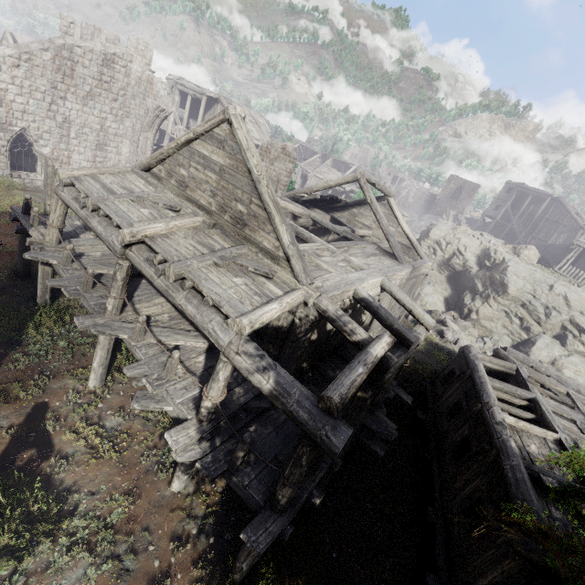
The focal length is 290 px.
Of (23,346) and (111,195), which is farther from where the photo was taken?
(23,346)

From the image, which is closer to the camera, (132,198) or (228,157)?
(228,157)

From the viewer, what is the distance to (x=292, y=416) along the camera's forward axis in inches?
206

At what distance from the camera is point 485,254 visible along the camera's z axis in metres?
25.0

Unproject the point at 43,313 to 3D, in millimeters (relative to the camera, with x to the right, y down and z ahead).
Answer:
(-9001, 743, 10570)

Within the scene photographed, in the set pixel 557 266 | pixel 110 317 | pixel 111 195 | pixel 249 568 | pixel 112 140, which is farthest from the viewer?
pixel 557 266

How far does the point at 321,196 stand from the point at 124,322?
45.7ft

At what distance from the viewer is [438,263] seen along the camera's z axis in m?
27.0

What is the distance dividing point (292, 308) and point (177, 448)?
13.2ft

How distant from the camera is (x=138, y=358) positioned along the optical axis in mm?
7777

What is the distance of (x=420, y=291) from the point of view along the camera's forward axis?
21.2m

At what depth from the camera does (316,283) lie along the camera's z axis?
26.2 ft

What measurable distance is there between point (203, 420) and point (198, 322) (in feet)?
7.36

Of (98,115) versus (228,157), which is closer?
(228,157)

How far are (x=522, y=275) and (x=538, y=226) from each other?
3001cm

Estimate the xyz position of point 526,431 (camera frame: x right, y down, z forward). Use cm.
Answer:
(748, 445, 934)

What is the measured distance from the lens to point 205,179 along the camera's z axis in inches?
362

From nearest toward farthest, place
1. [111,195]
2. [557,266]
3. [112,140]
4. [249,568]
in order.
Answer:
[249,568] < [111,195] < [112,140] < [557,266]

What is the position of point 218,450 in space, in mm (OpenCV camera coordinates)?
(-1645, 3481, 6457)

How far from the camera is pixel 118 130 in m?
23.5

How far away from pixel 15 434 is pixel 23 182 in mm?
21118

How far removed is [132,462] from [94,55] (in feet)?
84.4

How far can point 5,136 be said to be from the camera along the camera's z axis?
61.7 feet
